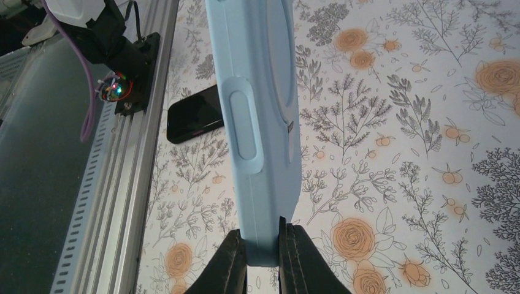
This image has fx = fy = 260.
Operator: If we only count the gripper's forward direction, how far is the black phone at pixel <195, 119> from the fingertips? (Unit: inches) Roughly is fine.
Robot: 12 inches.
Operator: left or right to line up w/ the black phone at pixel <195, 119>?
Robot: Left.
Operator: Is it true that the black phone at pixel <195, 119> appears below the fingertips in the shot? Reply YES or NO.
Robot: NO.
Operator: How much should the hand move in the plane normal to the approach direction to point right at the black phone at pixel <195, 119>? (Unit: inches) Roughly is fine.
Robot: Left: 4 inches; down: 2 inches.
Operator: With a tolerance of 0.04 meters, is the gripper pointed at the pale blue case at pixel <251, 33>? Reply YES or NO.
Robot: NO.
